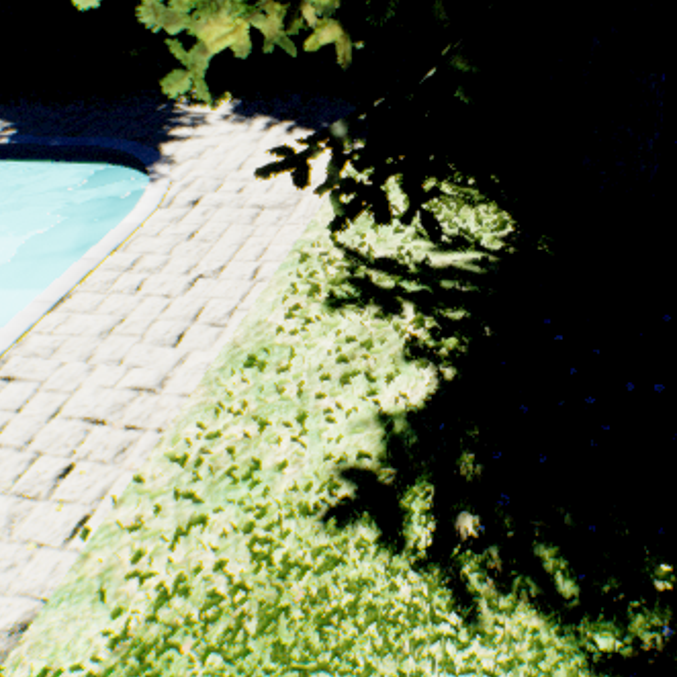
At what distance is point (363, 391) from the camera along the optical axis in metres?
6.33

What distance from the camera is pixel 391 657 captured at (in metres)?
4.57

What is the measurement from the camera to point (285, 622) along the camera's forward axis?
4908mm

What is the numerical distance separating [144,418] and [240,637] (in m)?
2.43

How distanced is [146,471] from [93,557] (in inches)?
29.9

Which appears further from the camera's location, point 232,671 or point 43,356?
point 43,356

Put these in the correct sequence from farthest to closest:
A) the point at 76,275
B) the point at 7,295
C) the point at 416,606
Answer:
the point at 7,295
the point at 76,275
the point at 416,606

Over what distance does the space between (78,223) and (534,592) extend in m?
11.5

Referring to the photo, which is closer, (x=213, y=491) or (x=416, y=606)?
(x=416, y=606)

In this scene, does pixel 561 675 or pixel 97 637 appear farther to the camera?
pixel 97 637

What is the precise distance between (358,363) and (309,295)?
127cm

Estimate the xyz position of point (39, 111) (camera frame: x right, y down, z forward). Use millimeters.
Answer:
(-5818, -4625, 13741)

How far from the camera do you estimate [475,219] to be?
26.3 ft

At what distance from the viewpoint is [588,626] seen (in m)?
4.33

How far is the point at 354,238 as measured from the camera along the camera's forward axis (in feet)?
27.3

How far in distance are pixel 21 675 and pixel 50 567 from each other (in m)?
0.75

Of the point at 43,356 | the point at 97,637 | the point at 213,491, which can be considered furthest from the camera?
the point at 43,356

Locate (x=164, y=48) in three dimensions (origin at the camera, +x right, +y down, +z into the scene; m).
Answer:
(-4.16, -7.14, 16.02)

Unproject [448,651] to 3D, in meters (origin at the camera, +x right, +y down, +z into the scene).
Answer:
(0.75, 1.96, 4.50)

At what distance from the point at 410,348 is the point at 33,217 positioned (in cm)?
1002

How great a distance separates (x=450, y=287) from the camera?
7140 mm

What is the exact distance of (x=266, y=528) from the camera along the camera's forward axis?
5444 mm

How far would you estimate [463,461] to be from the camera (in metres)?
5.49
